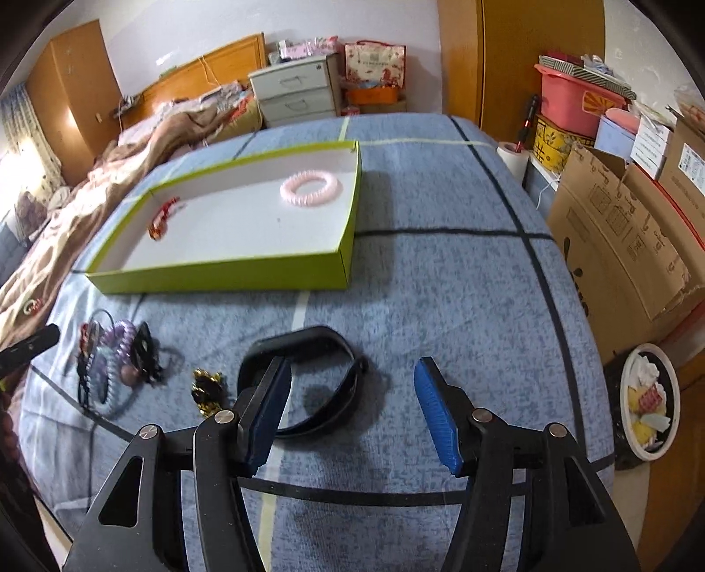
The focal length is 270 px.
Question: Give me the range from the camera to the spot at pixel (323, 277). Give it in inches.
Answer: ~6.0 in

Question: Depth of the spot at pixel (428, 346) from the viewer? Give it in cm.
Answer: ~13.3 cm

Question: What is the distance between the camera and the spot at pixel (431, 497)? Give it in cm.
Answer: ~8.9 cm

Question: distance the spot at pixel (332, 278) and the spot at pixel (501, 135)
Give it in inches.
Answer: ~41.7 in

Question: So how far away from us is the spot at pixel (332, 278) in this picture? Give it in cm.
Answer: ~15.3 cm

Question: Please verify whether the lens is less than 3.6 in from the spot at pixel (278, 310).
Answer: no

